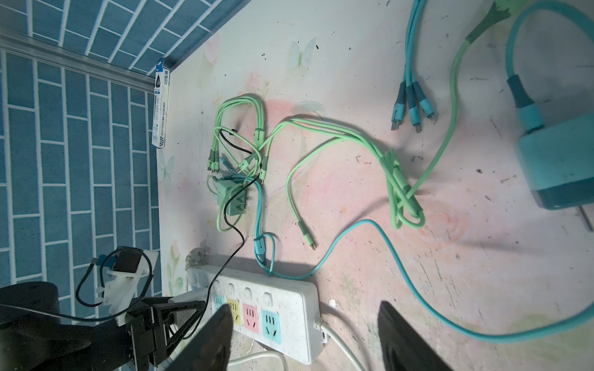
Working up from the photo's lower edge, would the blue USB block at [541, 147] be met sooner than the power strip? No.
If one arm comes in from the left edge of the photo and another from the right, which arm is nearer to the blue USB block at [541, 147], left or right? Right.
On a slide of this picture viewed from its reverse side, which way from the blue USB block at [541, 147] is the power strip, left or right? Right.
